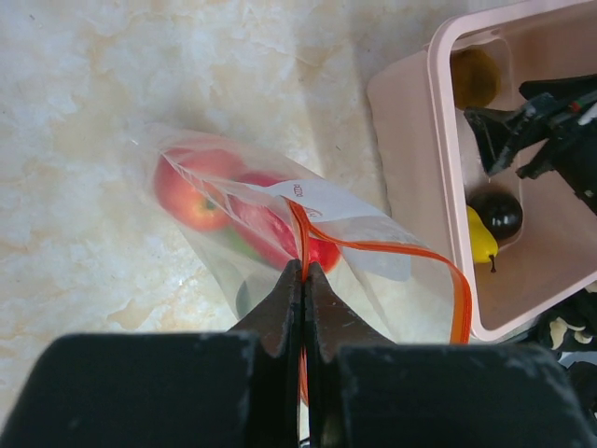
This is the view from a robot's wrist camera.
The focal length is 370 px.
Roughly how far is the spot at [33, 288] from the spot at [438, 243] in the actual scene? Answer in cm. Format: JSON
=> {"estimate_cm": 37.7}
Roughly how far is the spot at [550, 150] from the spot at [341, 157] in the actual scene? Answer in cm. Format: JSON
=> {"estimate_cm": 19.8}
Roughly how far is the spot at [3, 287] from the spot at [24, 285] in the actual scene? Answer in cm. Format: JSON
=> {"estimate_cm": 1.5}
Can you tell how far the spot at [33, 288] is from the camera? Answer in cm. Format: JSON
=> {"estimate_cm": 32.4}
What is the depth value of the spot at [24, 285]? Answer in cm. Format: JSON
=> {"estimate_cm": 32.1}
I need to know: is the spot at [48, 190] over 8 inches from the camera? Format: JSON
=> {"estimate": true}
